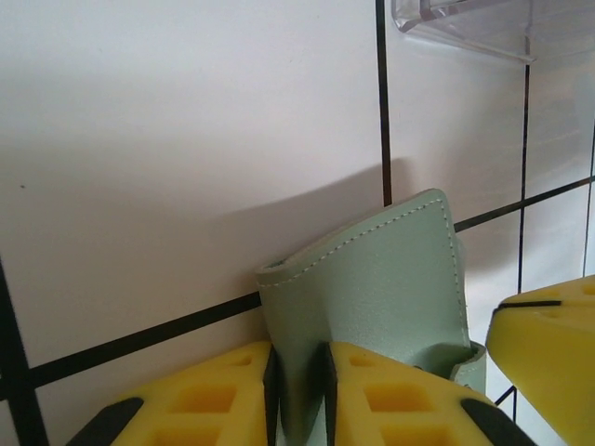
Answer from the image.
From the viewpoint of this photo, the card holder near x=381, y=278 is 3.8 inches away.
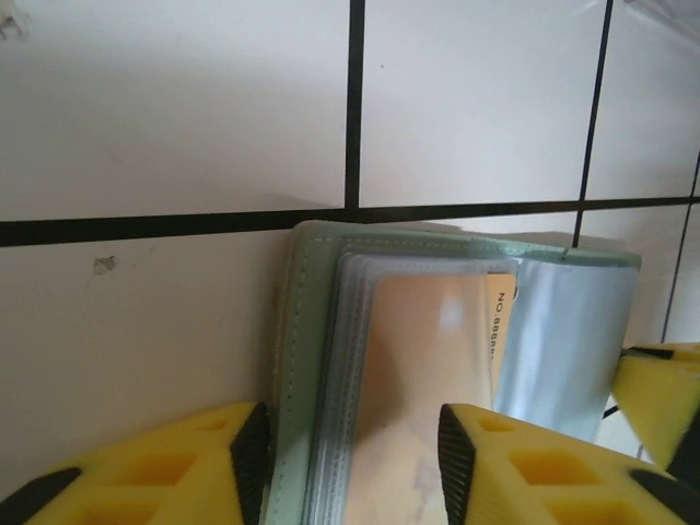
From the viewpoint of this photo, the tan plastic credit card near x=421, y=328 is 3.7 inches away.
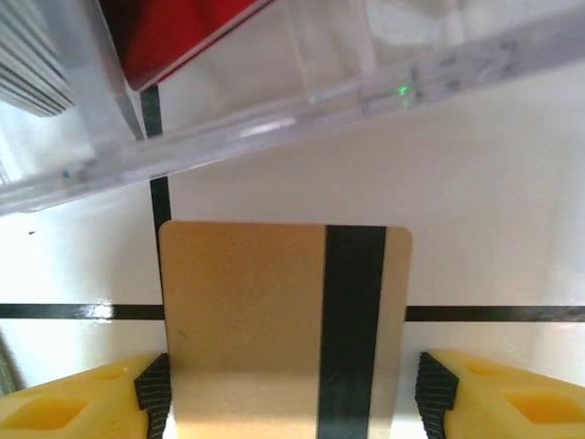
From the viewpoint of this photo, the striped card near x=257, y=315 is 3.3 inches away.
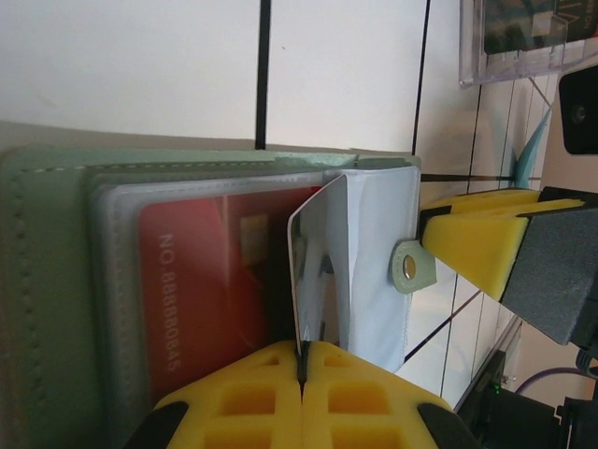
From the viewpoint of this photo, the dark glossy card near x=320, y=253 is 4.0 inches away.
